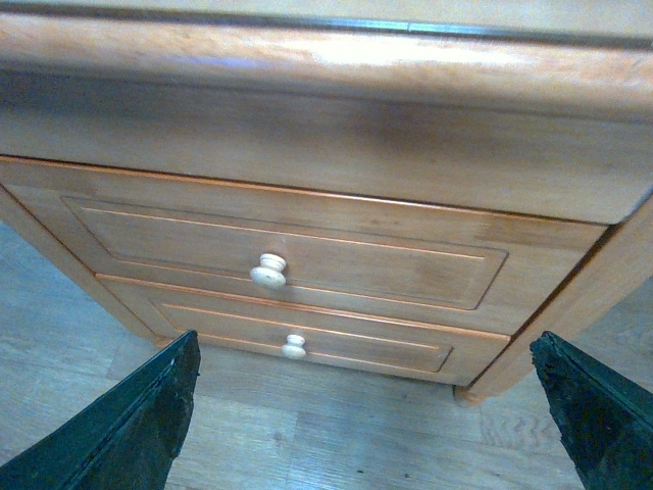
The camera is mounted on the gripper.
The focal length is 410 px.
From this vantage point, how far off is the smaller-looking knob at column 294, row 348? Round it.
About 0.39 meters
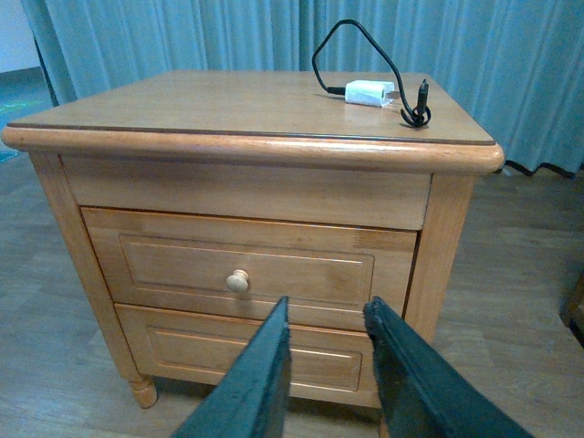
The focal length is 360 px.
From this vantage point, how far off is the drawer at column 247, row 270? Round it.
About 0.41 meters
